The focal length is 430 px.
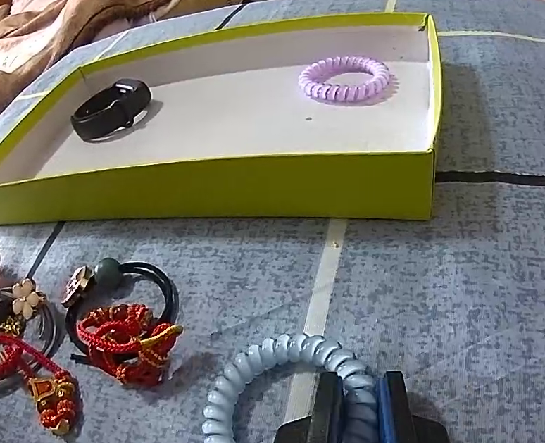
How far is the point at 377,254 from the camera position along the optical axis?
6.07 inches

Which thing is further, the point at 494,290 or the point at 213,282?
the point at 213,282

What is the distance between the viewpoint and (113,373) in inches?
5.50

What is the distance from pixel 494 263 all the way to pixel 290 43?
0.201 meters

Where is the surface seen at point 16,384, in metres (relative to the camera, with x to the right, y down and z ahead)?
(-0.114, 0.064, 0.154)

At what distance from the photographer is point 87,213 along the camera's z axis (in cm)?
20.8

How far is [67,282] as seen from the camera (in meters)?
0.186

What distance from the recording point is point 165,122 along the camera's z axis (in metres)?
0.264

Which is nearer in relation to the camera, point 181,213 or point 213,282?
point 213,282

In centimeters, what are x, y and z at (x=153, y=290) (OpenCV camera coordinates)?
(-4.9, 2.7, 17.1)

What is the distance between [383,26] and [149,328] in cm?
21.7

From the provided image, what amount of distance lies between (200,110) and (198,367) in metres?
0.172

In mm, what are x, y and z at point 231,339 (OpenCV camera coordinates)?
(-15, 40, 145)

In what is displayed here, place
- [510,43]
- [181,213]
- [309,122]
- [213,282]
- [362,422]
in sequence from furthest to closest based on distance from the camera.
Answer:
1. [510,43]
2. [309,122]
3. [181,213]
4. [213,282]
5. [362,422]

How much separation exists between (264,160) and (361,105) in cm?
9.3

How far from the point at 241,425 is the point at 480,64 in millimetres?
244

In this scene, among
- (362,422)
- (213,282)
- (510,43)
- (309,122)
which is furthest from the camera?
(510,43)

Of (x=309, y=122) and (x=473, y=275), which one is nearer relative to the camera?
(x=473, y=275)

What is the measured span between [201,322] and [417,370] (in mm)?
78

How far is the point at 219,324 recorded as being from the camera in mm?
150

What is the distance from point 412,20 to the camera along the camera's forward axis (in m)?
0.237

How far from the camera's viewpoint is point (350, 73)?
9.98 inches

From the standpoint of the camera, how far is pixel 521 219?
14.7cm
